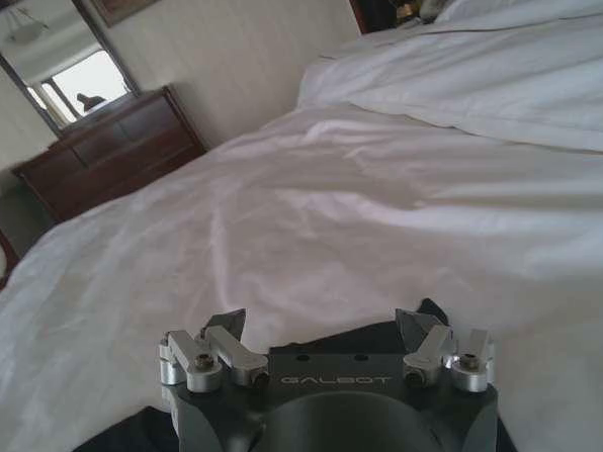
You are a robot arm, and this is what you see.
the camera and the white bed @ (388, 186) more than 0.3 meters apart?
Yes

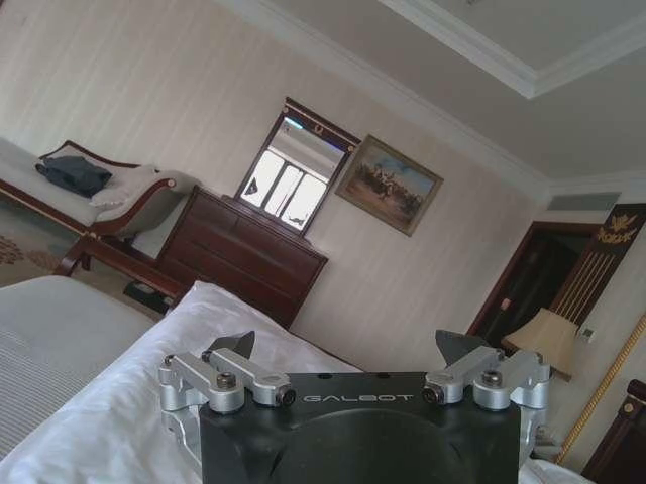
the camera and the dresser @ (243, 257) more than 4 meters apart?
No

